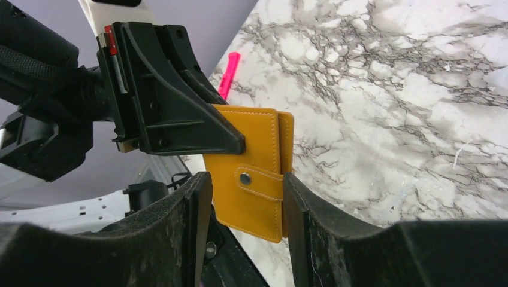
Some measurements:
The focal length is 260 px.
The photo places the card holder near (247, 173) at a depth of 19 cm.
